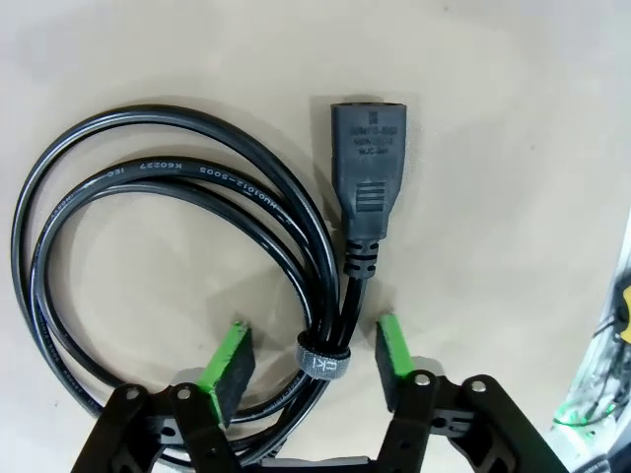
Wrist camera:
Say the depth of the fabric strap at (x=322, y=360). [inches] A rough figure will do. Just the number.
5
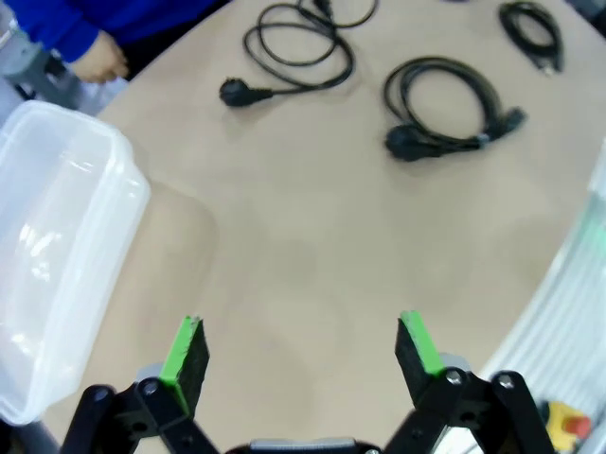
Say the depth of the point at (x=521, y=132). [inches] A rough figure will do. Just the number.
15
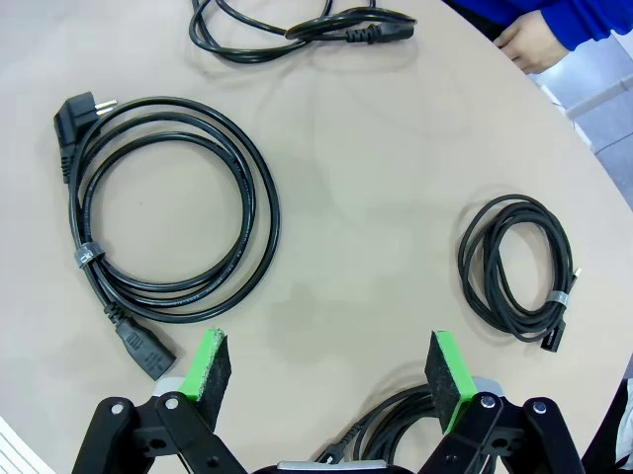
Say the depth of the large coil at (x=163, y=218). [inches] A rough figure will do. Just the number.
10
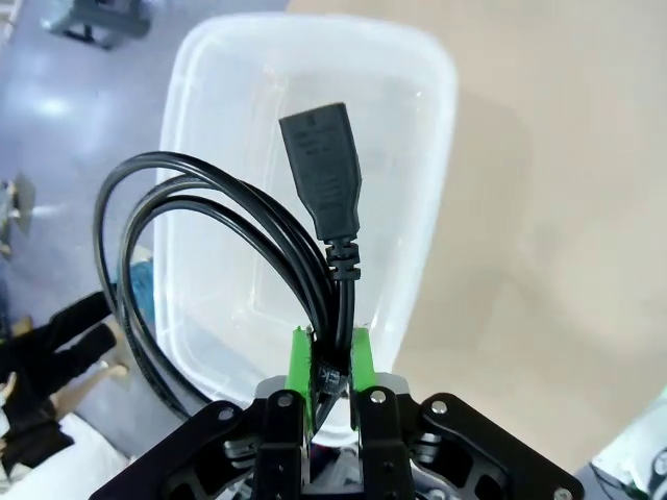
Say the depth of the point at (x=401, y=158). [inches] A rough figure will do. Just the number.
13
